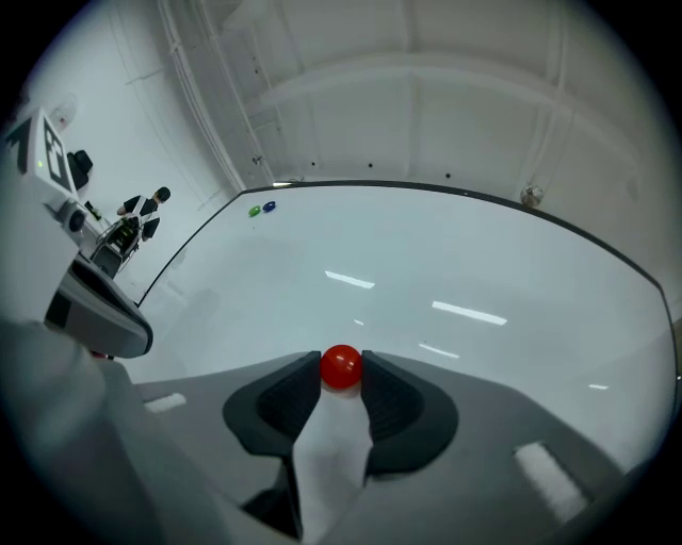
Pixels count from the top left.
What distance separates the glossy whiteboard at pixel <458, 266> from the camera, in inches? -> 5.0 inches.
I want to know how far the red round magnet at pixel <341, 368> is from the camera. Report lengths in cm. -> 10.0 centimeters.
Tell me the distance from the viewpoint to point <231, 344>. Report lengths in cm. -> 13.6 centimeters.
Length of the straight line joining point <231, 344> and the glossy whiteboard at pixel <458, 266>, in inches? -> 9.0 inches.
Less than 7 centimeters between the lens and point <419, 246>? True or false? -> False.
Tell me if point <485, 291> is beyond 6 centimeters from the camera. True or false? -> True.
